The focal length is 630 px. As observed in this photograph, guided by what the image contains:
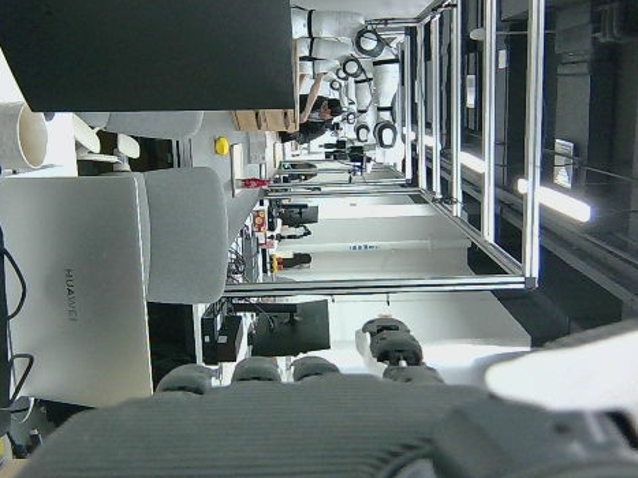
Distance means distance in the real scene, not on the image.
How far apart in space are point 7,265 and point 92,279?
0.369 feet

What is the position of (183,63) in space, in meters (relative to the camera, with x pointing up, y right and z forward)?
(0.189, -0.145, 0.668)

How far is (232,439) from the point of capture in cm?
9.4

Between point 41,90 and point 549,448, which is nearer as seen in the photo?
point 549,448

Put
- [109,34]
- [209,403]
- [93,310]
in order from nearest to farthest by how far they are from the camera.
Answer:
[209,403], [109,34], [93,310]

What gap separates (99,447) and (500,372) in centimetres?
10.5

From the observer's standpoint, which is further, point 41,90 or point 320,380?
point 41,90

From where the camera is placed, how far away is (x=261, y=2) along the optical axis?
62.0 cm

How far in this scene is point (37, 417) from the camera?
874 millimetres

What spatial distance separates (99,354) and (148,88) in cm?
36.0

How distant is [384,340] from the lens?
0.614 ft

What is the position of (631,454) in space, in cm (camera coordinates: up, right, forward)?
(-2.8, 4.0, 8.5)

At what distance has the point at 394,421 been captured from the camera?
0.320 ft

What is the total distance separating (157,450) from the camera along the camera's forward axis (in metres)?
0.093

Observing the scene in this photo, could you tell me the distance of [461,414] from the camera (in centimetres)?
8.4

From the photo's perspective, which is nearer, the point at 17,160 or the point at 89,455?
the point at 89,455

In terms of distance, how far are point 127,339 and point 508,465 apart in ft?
2.608

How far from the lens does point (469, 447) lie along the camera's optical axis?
0.078 meters

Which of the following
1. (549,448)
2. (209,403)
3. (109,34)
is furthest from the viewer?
(109,34)

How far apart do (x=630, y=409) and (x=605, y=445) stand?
0.297ft

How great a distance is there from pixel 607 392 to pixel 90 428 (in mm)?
128

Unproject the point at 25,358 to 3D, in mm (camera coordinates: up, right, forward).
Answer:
(-160, -392, 824)

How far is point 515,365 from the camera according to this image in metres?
0.168
